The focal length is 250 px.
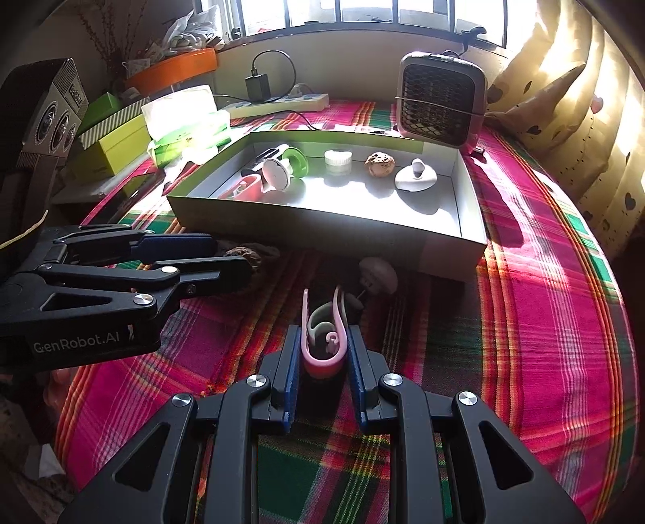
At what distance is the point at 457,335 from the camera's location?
12.4 centimetres

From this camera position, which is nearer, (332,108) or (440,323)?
(440,323)

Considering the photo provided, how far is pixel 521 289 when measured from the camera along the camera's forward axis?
0.136 m

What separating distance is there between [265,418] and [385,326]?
0.087 metres

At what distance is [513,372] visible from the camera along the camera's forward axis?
102 millimetres

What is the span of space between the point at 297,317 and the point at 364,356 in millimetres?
57

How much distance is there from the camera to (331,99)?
0.506 meters

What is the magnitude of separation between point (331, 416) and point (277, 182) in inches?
7.61

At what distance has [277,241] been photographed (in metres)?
0.173

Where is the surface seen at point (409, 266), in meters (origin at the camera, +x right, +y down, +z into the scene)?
(0.058, -0.003, 0.154)

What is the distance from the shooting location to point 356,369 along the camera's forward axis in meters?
0.086

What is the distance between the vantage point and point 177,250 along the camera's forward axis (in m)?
0.137

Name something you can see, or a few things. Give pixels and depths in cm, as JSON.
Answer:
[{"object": "pink clip", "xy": [325, 366], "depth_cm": 10.1}]

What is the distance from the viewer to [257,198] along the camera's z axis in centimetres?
21.3

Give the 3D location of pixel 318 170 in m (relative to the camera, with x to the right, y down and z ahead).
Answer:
(-0.002, -0.104, 0.242)

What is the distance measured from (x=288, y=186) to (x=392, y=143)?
118 mm

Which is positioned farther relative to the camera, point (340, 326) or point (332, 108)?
point (332, 108)

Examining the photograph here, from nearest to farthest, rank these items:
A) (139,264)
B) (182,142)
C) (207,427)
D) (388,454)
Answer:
(207,427), (388,454), (139,264), (182,142)
